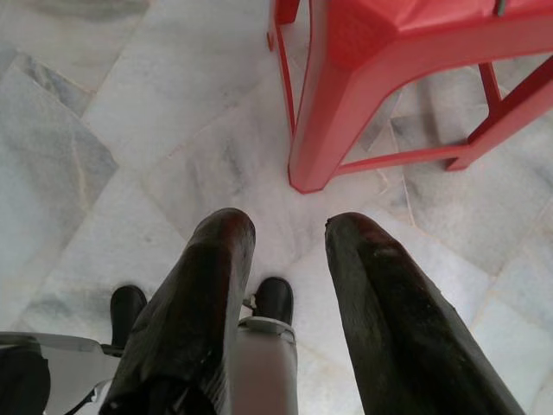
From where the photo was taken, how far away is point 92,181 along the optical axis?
69.5 centimetres

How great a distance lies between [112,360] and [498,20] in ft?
1.605

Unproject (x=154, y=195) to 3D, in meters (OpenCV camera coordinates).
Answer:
(-0.235, -0.017, 0.684)

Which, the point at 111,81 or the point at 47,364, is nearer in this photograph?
the point at 47,364

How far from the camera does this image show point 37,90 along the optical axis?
724 mm

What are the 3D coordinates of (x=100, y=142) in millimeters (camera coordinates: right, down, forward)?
(-350, -126, 703)

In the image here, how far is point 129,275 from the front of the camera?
67.1 centimetres

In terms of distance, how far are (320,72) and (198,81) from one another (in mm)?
498

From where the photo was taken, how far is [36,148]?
71.1 centimetres

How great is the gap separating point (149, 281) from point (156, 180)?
0.644 feet

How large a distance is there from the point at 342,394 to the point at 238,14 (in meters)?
0.767

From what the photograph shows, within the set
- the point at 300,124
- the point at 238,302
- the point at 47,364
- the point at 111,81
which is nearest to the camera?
the point at 238,302

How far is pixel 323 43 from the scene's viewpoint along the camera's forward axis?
0.799ft

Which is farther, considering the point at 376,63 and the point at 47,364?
the point at 47,364

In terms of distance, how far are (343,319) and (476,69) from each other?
2.482ft

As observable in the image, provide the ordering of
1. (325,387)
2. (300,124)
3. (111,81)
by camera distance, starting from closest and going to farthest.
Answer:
(300,124) < (325,387) < (111,81)

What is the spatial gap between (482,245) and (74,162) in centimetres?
81.2

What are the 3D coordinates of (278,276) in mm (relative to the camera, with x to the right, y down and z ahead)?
(9, 135, 655)

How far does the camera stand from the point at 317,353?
2.093 feet

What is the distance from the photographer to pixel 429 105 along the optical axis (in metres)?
0.669

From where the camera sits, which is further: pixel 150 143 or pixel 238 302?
pixel 150 143

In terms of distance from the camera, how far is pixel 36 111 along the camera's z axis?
2.359 ft

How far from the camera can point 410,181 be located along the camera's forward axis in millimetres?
657
